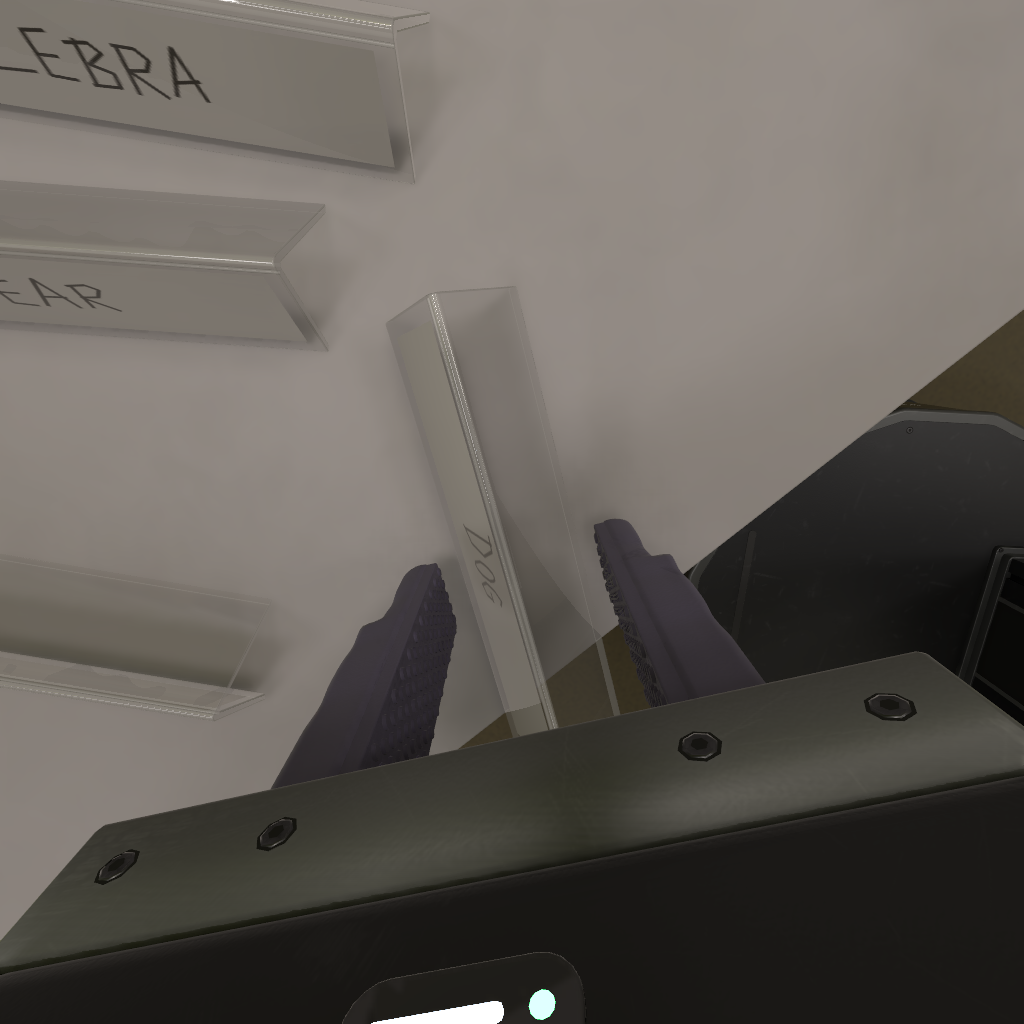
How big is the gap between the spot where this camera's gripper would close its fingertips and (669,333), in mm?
98

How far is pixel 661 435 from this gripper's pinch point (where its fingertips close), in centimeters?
7.4

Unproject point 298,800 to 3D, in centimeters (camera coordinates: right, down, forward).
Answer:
(-2.7, 3.7, 7.2)

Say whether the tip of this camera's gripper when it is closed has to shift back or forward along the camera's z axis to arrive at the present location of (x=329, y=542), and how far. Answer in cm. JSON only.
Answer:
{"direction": "forward", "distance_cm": 3.4}

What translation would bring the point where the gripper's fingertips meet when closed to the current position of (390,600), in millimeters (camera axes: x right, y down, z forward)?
(-52, 14, 41)

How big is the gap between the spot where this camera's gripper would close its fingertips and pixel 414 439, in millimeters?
66

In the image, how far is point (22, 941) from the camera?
0.203 feet

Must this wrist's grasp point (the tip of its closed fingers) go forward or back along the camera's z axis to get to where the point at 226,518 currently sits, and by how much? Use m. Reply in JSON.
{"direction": "forward", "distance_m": 0.032}

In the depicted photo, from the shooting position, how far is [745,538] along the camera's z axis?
74.4 centimetres

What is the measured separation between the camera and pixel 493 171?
0.601 feet

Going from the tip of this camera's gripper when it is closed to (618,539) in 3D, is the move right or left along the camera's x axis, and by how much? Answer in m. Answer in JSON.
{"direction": "right", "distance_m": 0.026}

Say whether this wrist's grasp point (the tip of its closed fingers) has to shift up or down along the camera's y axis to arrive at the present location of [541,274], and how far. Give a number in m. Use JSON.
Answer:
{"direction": "up", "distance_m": 0.101}

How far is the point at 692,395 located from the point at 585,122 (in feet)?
0.308

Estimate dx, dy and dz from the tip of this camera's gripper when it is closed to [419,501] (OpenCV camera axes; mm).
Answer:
(-38, -25, 30)

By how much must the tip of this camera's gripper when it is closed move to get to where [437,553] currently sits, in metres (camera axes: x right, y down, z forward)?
(-0.032, -0.005, 0.035)

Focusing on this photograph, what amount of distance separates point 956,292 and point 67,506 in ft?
1.074

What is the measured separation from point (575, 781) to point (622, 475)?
15.7cm

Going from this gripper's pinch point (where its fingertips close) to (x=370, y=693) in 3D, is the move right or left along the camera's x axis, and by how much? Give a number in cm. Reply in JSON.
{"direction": "left", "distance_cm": 3.2}

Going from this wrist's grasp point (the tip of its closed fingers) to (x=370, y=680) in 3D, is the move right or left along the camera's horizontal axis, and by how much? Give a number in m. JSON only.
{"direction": "left", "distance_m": 0.033}

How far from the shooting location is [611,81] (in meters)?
0.176
